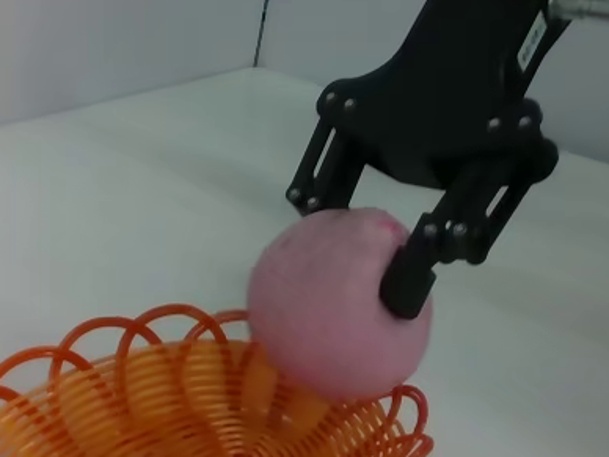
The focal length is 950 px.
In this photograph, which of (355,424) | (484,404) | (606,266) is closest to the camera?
(355,424)

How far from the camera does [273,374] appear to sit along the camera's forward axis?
13.25 inches

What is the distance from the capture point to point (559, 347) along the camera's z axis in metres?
0.456

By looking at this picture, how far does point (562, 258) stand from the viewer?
0.560 metres

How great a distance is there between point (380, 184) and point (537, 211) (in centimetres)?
10.3

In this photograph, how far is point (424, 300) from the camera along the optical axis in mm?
282

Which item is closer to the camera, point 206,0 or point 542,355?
point 542,355

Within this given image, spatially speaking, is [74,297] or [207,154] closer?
[74,297]

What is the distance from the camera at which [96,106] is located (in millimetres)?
660

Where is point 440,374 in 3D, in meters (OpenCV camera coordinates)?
(0.058, 0.063, 0.412)

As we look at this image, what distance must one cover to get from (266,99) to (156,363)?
0.456 m

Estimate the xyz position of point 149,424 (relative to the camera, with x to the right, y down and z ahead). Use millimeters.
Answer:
(-51, 65, 314)

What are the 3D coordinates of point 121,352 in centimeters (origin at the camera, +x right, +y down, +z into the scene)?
(-6.2, 4.2, 32.0)

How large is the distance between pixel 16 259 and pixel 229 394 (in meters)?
0.153

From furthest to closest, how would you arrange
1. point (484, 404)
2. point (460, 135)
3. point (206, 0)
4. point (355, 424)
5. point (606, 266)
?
point (206, 0) > point (606, 266) > point (484, 404) > point (355, 424) > point (460, 135)

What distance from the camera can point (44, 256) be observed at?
44.4 centimetres

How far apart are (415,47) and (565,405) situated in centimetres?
18.9

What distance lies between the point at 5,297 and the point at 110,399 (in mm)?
115

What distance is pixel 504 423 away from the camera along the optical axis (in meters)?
0.385

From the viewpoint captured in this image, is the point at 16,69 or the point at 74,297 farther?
the point at 16,69

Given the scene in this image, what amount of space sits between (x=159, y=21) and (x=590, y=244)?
0.335 metres

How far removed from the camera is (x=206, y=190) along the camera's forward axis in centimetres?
55.6

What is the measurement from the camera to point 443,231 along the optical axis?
0.886ft
